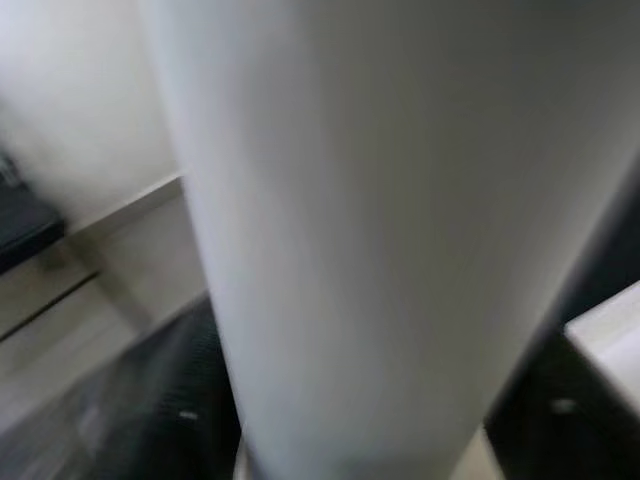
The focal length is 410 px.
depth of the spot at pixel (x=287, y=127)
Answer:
4.6 cm
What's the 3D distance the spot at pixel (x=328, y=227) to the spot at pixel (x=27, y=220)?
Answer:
95.7 cm
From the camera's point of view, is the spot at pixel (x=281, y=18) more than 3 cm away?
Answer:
yes
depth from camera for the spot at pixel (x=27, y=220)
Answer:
80.4 cm
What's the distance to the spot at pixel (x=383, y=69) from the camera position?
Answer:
4.2 cm
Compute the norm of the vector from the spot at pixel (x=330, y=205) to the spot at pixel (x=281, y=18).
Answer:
2.1 cm
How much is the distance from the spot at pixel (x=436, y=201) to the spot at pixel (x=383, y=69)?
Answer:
1.6 cm
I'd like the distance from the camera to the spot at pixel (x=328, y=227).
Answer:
5.0 cm
